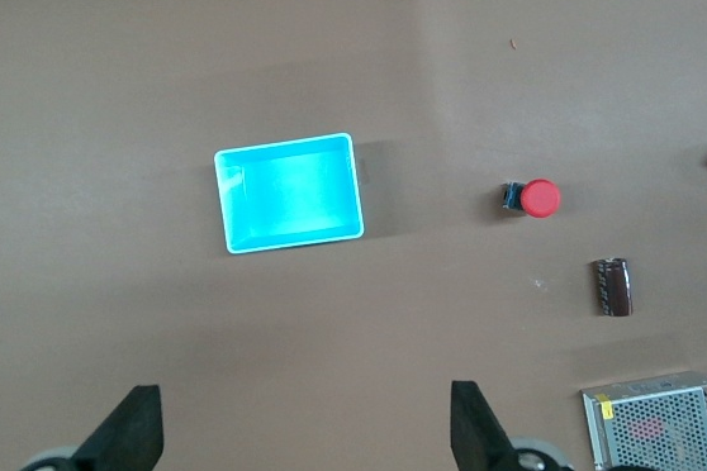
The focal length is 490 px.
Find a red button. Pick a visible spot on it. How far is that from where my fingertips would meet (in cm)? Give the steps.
Where the fingertips would meet: pixel (308, 394), depth ≈ 16.4 cm
Red button: pixel (540, 198), depth ≈ 48.4 cm
Ahead = object depth − fingertip depth = 48.4 − 16.4 = 32.0 cm
Right of the fingertips ≈ 20.9 cm
Down from the fingertips ≈ -7.3 cm
Straight-line distance = √(ahead² + right² + down²) = √(32.0² + 20.9² + (-7.3)²) = 38.9 cm
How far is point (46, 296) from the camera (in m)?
0.597
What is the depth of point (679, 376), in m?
0.554
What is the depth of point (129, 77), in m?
0.582
